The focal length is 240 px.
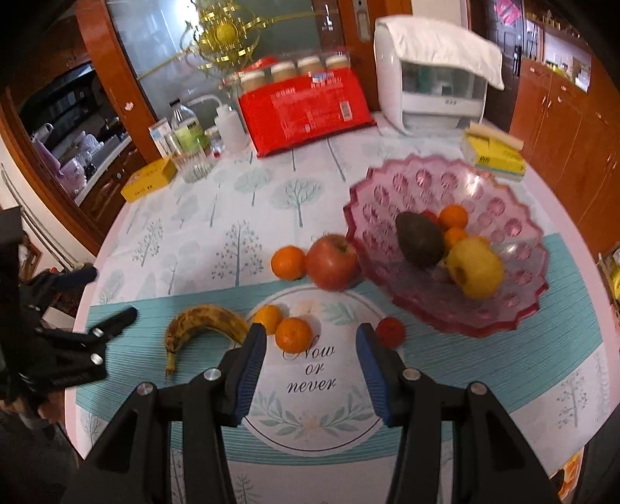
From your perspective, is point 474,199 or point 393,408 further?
point 474,199

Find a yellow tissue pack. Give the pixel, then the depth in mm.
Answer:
(494, 153), 320 mm

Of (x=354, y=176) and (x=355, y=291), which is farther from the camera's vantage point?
(x=354, y=176)

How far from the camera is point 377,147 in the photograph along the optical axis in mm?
448

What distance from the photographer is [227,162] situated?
52.0 centimetres

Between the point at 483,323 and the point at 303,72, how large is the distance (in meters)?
0.559

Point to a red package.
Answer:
(306, 111)

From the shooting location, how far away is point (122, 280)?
14.67 inches

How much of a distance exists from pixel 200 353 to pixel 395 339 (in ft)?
0.782

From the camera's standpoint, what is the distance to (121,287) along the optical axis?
363mm

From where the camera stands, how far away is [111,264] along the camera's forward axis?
410 millimetres

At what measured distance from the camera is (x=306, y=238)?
342mm

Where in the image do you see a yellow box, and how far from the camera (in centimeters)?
(149, 180), 51.2 centimeters

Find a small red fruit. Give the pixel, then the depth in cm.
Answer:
(391, 332), 22.4 cm

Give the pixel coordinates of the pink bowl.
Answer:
[515, 306]

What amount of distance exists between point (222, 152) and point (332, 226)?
1.404 ft

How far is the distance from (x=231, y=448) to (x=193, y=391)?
0.218m

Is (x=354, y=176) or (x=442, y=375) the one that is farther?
(x=354, y=176)

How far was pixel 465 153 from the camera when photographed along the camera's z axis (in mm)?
392

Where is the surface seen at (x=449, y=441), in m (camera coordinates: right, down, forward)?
(0.146, 0.184, 0.167)

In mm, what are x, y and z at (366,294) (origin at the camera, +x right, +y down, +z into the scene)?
(67, 34, 279)

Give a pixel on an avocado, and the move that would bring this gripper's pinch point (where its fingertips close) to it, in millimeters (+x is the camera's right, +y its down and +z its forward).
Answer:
(419, 239), offset (123, -68, 120)

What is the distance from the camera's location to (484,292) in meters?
0.197
